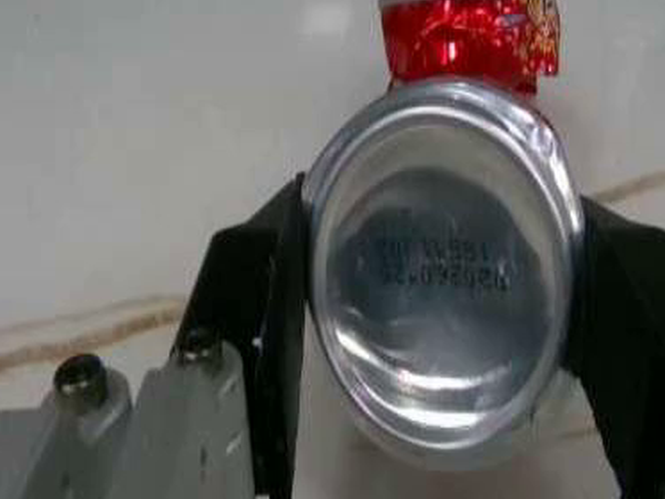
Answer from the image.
Weighing the surface at (129, 179) against the surface at (398, 123) for camera distance, the nearer is the surface at (398, 123).
A string stretched from the surface at (129, 179) to the red can at (448, 268) would measure 13.8 centimetres.
From the surface at (562, 480) to the surface at (578, 159) it is 9.2 centimetres.
The red can at (448, 268) lies at roughly 11.6 centimetres from the camera.
The distance from the surface at (4, 387) to the surface at (423, 271) is 12.0 centimetres.
The image puts the surface at (578, 159) at a depth of 18.9 centimetres.
